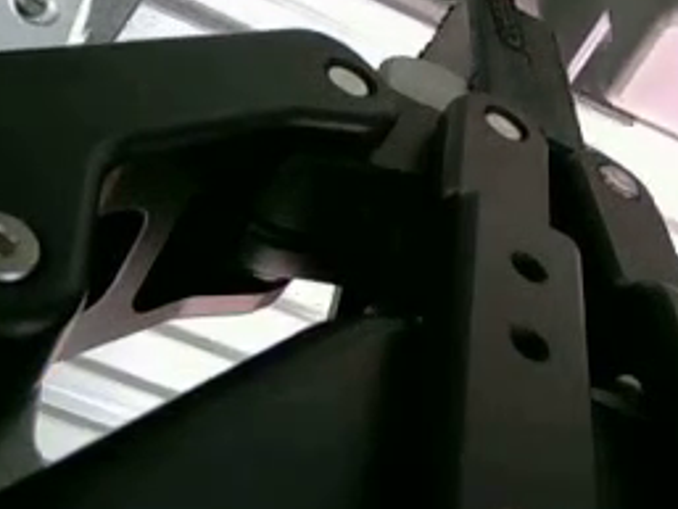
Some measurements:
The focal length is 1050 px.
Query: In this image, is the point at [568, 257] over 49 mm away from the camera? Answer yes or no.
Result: yes
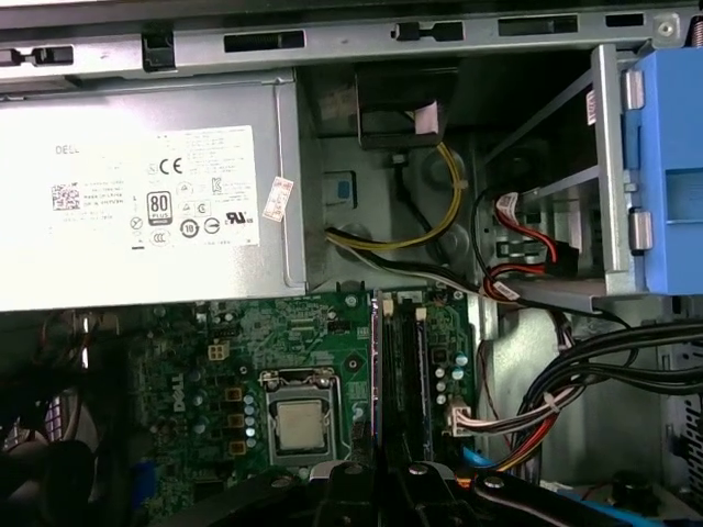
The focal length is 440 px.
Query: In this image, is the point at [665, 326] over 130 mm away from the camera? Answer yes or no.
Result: yes
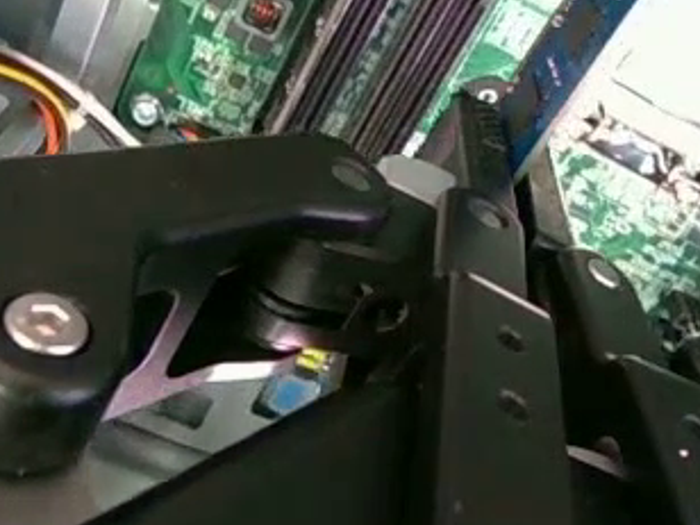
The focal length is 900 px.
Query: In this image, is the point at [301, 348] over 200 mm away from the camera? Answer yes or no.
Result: no
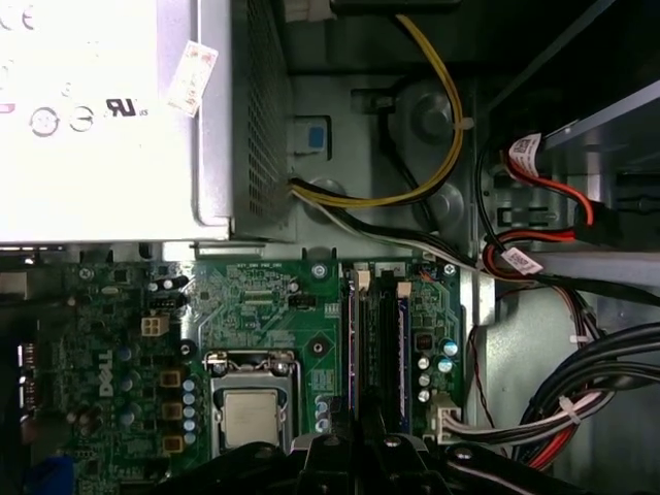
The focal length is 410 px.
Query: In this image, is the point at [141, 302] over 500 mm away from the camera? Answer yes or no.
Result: no
